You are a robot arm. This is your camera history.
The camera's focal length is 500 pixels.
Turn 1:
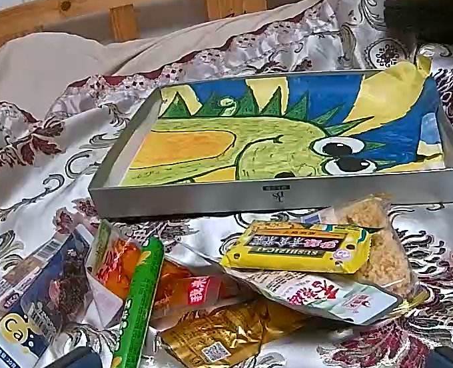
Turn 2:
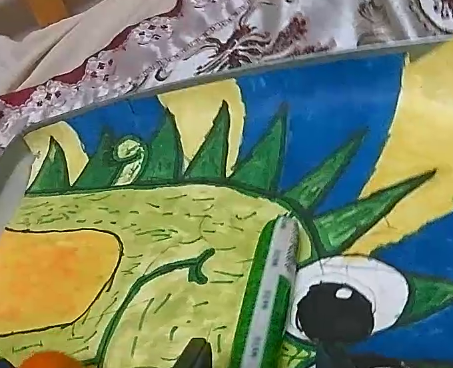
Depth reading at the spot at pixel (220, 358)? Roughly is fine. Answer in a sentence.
That's 19 cm.
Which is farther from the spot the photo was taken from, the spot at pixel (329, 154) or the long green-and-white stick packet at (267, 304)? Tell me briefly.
the spot at pixel (329, 154)
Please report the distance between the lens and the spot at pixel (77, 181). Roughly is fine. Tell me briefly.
Estimated at 32 cm.
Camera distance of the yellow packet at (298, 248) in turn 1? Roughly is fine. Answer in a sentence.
The camera is 34 cm from the yellow packet at (298, 248) in turn 1.
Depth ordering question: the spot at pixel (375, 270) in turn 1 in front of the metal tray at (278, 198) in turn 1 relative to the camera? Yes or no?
yes
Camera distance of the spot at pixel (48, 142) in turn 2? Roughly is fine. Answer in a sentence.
That's 35 cm.
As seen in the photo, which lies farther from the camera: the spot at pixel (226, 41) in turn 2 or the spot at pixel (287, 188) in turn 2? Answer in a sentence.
That would be the spot at pixel (226, 41) in turn 2.
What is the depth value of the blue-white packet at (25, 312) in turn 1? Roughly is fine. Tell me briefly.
Roughly 33 cm.
